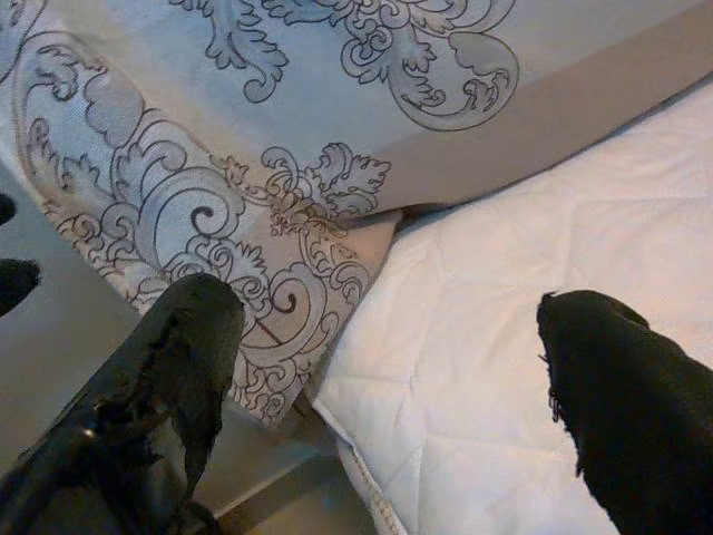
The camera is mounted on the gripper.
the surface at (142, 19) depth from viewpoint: 11.9 inches
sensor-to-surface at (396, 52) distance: 13.1 inches
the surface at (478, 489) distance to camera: 9.5 inches
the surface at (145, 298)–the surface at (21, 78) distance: 5.9 inches
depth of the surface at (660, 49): 15.6 inches
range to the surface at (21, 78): 10.7 inches
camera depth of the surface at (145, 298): 11.3 inches
